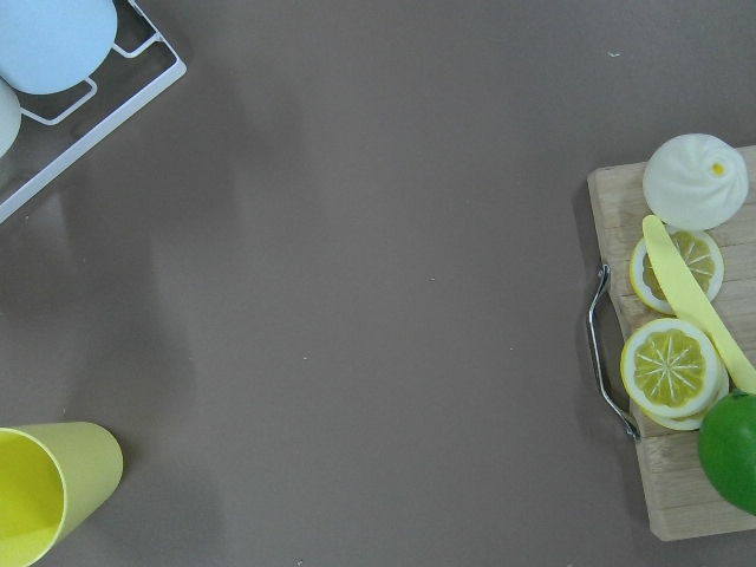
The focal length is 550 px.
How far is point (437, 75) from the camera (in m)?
0.380
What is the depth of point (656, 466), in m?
0.338
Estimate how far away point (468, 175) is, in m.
0.373
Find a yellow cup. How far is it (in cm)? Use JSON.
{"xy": [49, 484], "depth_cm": 35.6}
